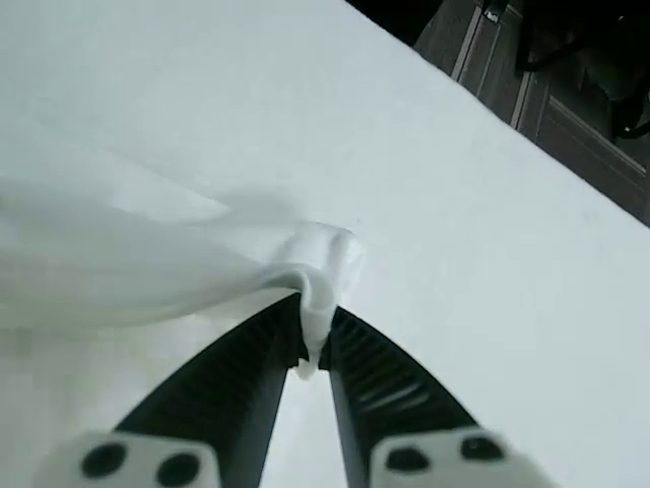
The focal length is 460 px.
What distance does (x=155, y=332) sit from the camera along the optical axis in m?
0.150

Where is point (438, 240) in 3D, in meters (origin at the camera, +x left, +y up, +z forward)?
(-0.052, 0.002, 0.232)

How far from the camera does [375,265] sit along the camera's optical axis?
0.702 feet

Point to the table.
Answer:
(427,164)

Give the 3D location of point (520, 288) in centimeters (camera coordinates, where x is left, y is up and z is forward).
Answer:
(-9.9, -2.3, 24.5)

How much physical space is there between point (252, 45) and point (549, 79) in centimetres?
161.6

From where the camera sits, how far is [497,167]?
0.261m

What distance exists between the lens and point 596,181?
1517 millimetres

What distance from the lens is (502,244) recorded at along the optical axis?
24.8cm

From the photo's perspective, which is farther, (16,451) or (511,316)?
(511,316)

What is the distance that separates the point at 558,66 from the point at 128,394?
1802 mm

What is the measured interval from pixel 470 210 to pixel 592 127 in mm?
1621

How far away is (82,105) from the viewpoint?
7.07 inches

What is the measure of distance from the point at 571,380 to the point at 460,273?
0.084 m

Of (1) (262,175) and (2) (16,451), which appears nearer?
(2) (16,451)

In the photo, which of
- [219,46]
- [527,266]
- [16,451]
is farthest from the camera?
[527,266]

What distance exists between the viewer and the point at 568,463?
22.7 centimetres

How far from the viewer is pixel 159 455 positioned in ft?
0.220
